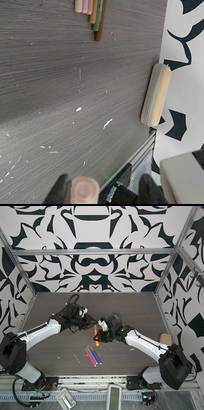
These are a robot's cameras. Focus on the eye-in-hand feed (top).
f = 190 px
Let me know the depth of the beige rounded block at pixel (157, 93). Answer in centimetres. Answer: 53.9 cm.
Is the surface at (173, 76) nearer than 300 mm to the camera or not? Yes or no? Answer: No.
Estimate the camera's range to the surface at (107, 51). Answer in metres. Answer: 0.345 m.
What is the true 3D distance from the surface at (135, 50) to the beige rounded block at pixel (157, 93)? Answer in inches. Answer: 6.1 in.
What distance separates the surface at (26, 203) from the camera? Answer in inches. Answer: 11.0 in.
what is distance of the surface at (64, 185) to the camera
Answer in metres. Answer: 0.087 m.
